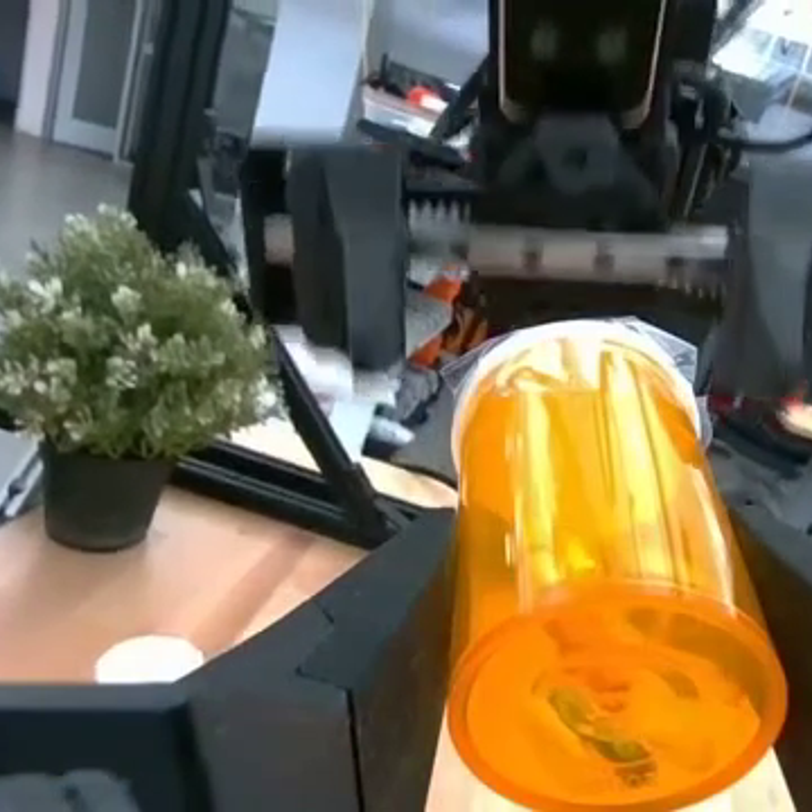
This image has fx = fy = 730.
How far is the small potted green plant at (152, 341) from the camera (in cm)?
40.9
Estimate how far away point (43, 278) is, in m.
0.420
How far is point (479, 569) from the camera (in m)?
0.089
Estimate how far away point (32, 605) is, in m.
0.428
